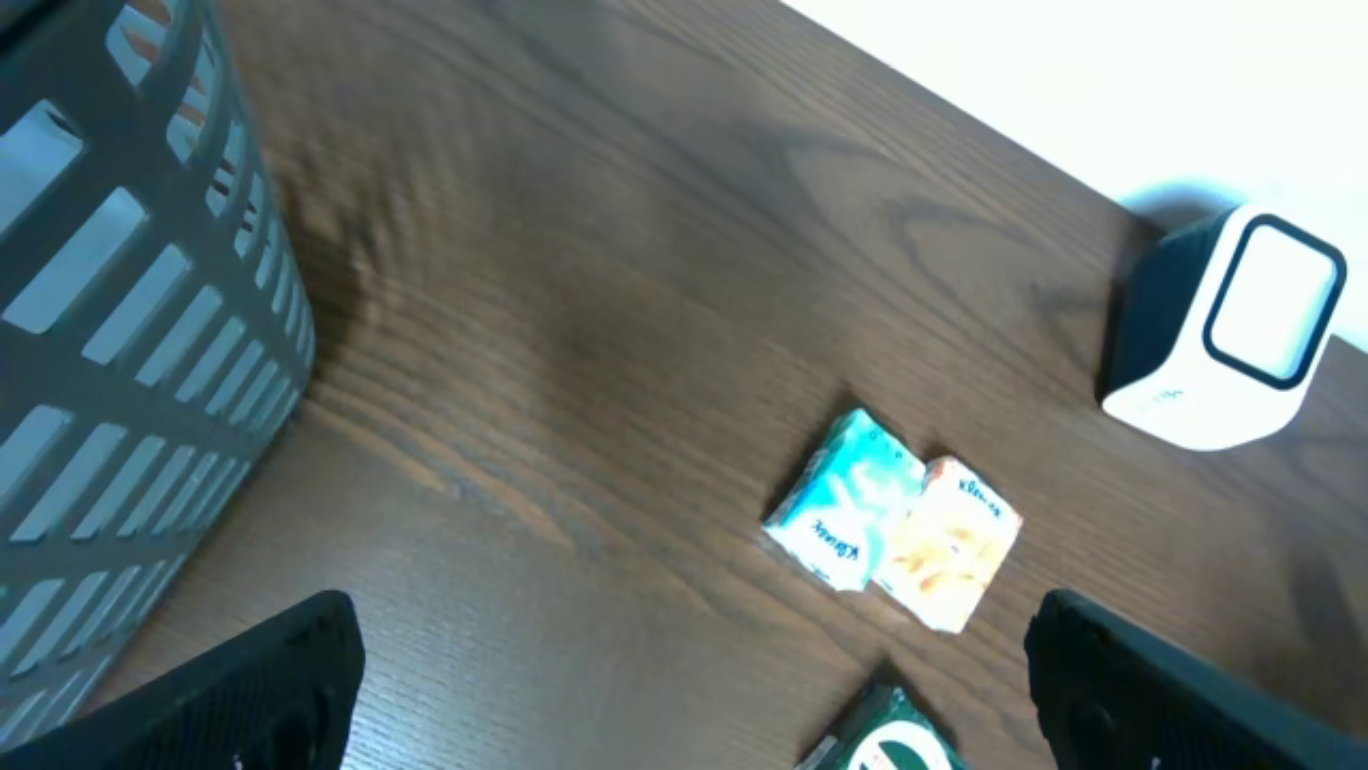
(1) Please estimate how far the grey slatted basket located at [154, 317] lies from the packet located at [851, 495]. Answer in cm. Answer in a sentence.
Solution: Measured point to point, the grey slatted basket located at [154, 317] and the packet located at [851, 495] are 27.3 cm apart.
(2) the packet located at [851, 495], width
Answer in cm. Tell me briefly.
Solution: The packet located at [851, 495] has a width of 4.8 cm.
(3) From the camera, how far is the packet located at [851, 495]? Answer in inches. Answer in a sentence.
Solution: The packet located at [851, 495] lies at roughly 13.0 in from the camera.
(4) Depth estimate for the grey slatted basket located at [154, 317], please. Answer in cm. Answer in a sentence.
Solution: From the lens, the grey slatted basket located at [154, 317] is about 15.8 cm away.
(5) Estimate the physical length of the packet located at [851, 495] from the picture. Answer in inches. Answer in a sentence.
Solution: The object referred to as the packet located at [851, 495] is roughly 3.1 in long.
